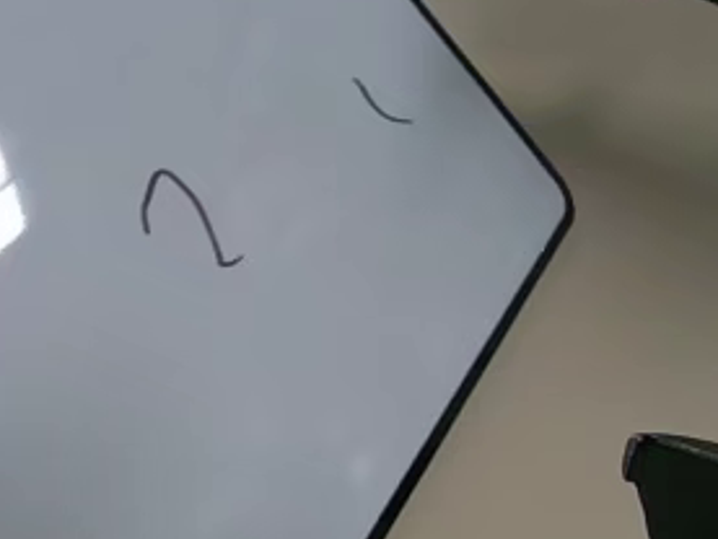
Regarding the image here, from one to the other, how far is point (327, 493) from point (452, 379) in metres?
0.053

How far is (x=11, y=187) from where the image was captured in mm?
203

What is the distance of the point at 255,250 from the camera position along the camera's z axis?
0.239 metres

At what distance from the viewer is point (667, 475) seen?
10.1 centimetres

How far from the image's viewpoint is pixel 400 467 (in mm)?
238

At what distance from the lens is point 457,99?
0.308 m

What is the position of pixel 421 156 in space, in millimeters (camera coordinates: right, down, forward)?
(16, -30, 289)

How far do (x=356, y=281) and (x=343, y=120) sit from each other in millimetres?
47

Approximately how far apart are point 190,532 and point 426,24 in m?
0.176

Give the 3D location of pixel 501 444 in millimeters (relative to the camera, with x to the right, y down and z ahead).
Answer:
(35, 43, 255)

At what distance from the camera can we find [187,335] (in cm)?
21.7

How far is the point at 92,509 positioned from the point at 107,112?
9.0 cm

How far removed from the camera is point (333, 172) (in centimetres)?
26.6

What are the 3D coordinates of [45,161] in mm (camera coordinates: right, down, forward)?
(-66, -23, 211)

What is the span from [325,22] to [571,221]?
96 millimetres

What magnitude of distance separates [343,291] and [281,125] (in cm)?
4.5

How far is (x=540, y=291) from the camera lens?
0.302 metres

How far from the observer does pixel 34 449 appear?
0.602ft
